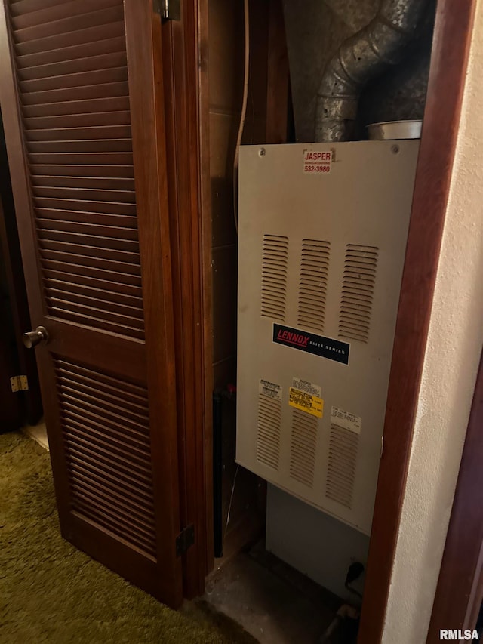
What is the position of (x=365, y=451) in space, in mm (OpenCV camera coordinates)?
(306, 318, 1117)

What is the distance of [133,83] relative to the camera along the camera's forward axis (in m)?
1.04

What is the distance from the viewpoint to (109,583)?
158 cm

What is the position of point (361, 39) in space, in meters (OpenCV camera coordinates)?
(0.28, -0.67, 1.07)

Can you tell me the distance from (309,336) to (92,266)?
25.5 inches

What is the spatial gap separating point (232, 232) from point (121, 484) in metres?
0.89

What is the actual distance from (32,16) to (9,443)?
199 cm

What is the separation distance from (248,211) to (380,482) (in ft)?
2.37

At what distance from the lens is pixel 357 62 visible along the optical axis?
1090mm

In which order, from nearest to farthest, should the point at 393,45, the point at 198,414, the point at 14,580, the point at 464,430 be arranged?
the point at 464,430
the point at 393,45
the point at 198,414
the point at 14,580

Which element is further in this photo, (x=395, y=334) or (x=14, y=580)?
(x=14, y=580)

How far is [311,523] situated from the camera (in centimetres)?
149

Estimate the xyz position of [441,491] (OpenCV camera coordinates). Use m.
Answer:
(0.39, 0.33, 0.88)

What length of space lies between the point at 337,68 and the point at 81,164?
0.70 meters

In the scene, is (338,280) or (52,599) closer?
(338,280)

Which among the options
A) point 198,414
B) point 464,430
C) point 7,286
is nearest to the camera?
point 464,430

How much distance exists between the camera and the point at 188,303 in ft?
4.04

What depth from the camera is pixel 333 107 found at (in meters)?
1.16

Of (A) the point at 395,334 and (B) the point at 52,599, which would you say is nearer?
(A) the point at 395,334

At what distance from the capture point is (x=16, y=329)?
235cm

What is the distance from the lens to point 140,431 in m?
1.36

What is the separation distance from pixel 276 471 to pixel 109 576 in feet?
2.59

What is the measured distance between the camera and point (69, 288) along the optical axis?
1373mm
